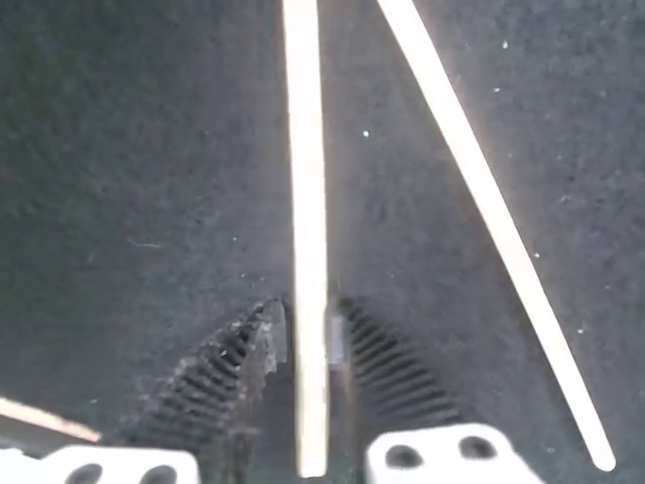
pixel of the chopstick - (305, 182)
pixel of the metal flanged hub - Not visible
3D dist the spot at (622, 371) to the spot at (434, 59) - 114mm
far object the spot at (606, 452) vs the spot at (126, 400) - The spot at (606, 452)
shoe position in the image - Not in the image
